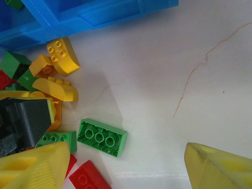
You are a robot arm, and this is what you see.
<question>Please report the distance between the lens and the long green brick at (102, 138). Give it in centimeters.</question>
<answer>20.3 cm</answer>
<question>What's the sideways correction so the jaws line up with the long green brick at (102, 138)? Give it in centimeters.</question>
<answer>left 3.2 cm</answer>
